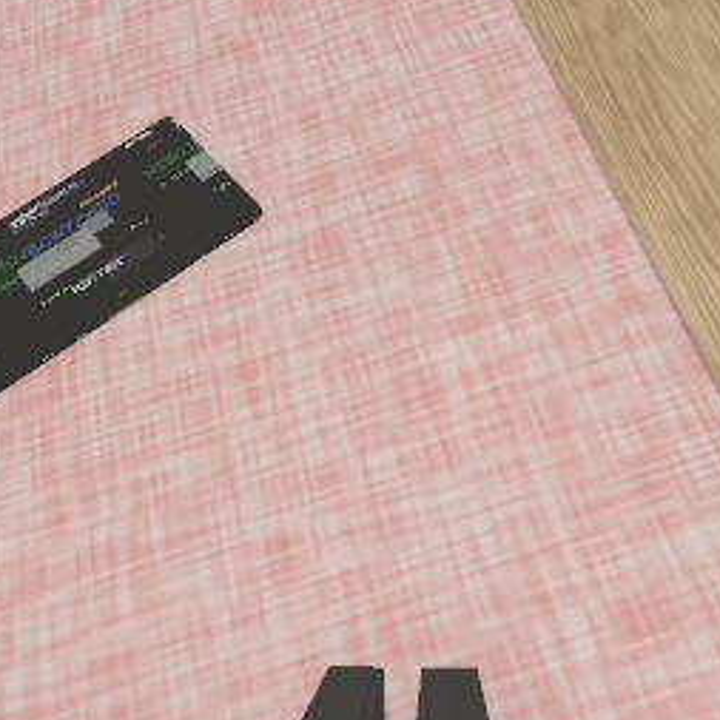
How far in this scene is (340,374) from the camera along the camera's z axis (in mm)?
212

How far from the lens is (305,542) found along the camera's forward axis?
18.9cm

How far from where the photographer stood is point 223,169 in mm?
260

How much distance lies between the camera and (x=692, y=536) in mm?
169

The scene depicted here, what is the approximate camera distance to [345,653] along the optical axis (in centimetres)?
17.3

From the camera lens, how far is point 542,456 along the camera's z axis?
0.19 metres

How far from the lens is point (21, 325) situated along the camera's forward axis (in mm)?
244

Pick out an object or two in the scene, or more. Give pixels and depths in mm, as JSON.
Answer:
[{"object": "card", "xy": [75, 257], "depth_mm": 254}]
